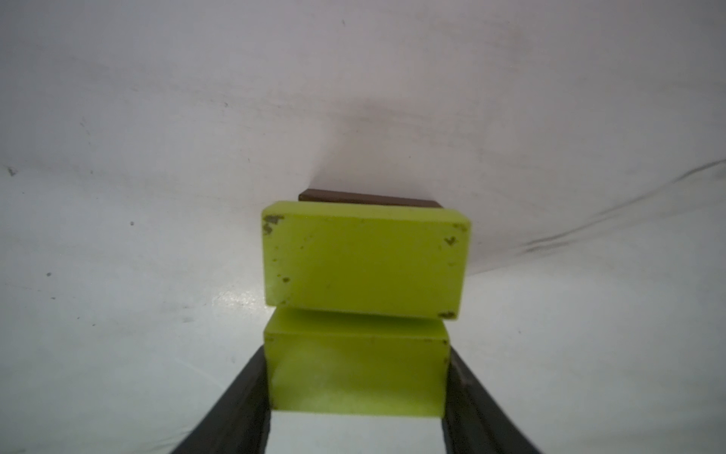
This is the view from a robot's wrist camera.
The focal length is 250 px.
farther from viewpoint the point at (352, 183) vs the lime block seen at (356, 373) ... The point at (352, 183).
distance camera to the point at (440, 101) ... 10.4 centimeters.
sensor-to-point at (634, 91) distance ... 9.8 centimeters.
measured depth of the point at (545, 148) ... 10.5 centimeters.
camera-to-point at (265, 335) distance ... 8.2 centimeters.
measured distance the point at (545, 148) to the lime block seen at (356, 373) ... 11.1 centimeters.
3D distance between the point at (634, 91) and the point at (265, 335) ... 16.0 centimeters.
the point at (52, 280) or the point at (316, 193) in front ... The point at (316, 193).
